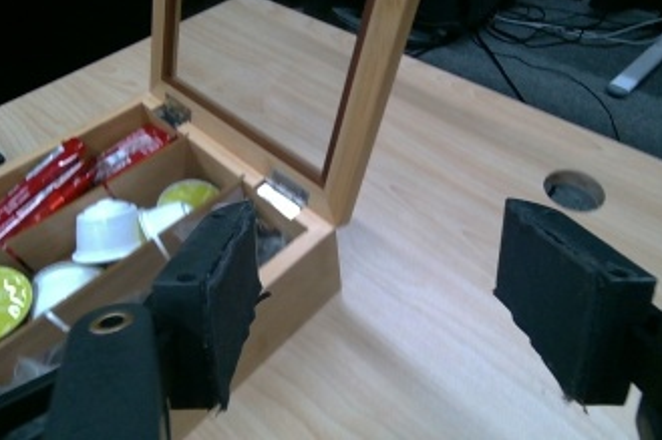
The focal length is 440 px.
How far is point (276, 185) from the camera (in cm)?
29.6
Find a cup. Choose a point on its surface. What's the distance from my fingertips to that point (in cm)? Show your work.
Where the fingertips would meet: pixel (375, 224), depth ~ 11.2 cm
Cup: pixel (109, 238), depth ~ 28.3 cm
Forward = object depth - fingertip depth = 28.3 - 11.2 = 17.1 cm
Right of the fingertips ~ -15.9 cm
Down from the fingertips ~ 1.9 cm
Straight-line distance = sqrt(forward**2 + right**2 + down**2) = sqrt(17.1**2 + (-15.9)**2 + 1.9**2) = 23.4 cm
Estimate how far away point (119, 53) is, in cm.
56.7
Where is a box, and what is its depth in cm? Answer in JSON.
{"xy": [234, 71], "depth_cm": 32.2}
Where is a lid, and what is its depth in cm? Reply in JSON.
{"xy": [290, 79], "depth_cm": 29.3}
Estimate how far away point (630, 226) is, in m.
0.349
